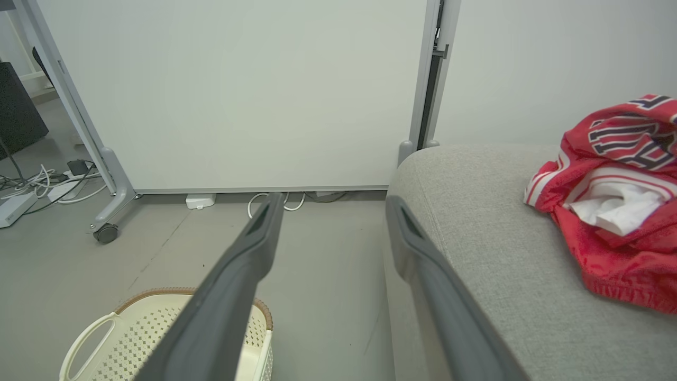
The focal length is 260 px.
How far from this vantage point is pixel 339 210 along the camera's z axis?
89.8cm

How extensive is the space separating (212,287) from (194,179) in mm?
919

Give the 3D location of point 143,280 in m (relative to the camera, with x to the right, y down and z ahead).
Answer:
(-0.516, 0.250, 0.667)

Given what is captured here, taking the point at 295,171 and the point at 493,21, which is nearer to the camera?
the point at 493,21

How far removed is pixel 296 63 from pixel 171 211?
0.683 m

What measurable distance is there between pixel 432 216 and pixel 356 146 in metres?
0.482

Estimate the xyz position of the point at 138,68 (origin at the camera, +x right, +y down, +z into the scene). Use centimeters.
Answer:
(-53.3, -31.8, 66.7)

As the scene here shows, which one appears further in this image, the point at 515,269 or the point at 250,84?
the point at 250,84

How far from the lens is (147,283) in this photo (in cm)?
65.7

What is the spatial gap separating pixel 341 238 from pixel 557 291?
594mm

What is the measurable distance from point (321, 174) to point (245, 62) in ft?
1.271

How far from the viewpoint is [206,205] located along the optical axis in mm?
929

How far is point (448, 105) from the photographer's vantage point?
0.719 metres

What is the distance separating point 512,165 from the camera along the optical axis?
0.400 meters

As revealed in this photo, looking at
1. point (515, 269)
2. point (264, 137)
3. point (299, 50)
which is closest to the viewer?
point (515, 269)

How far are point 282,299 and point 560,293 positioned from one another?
548 mm

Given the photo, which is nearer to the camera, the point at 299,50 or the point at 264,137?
the point at 299,50

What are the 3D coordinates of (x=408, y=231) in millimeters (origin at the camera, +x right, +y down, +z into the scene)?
(24, 15, 87)

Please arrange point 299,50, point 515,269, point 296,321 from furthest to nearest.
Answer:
point 299,50, point 296,321, point 515,269

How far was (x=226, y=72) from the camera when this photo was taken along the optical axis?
0.674 metres

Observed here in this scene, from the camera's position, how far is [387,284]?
1.564 ft

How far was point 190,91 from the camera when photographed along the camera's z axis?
0.702 metres

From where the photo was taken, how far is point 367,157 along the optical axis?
2.669 ft
